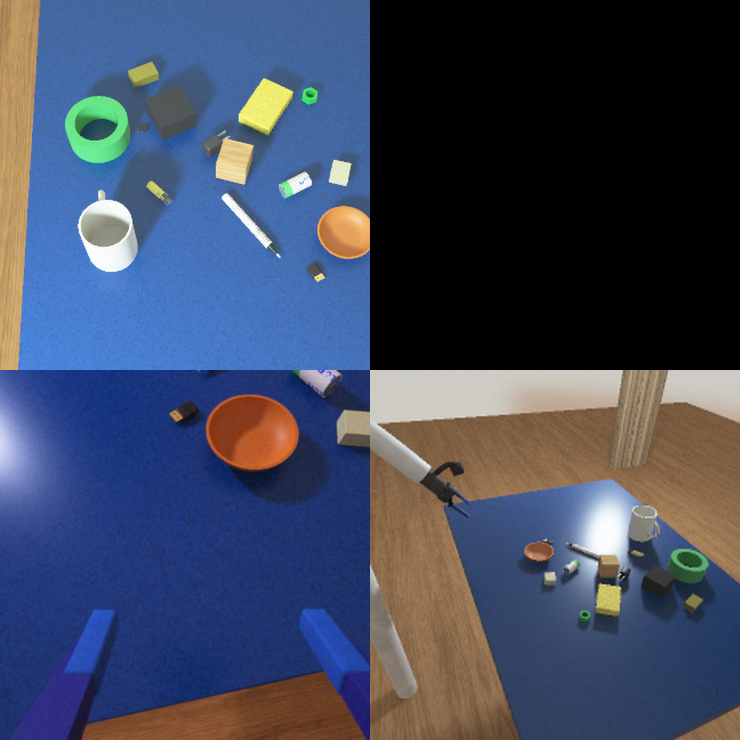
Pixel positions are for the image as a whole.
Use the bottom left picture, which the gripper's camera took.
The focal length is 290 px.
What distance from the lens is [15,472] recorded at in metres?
0.310

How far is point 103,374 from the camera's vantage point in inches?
13.88

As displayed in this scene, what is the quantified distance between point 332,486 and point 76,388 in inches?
12.12

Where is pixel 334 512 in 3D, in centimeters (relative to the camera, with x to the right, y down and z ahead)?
(14.8, -4.2, 29.1)

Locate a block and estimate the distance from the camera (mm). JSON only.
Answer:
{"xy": [358, 428], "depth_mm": 301}

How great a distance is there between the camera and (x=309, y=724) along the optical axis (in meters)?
0.968

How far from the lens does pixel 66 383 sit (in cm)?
34.9

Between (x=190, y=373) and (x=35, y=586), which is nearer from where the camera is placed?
(x=35, y=586)

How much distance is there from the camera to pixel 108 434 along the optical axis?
0.324 metres

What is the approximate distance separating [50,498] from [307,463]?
268mm

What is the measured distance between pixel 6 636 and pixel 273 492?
28.2cm

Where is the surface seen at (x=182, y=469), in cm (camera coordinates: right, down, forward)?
(-0.2, -8.9, 30.8)

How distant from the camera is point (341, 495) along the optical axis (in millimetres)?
296

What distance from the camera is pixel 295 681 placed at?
39.74 inches

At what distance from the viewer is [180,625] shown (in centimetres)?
25.8

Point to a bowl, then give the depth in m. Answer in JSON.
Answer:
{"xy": [252, 432], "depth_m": 0.317}

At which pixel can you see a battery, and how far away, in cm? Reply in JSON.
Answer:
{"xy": [320, 380], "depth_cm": 32.0}

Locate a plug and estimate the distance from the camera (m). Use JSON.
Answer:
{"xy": [184, 411], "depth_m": 0.323}

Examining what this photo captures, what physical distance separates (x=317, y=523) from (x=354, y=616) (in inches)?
3.57
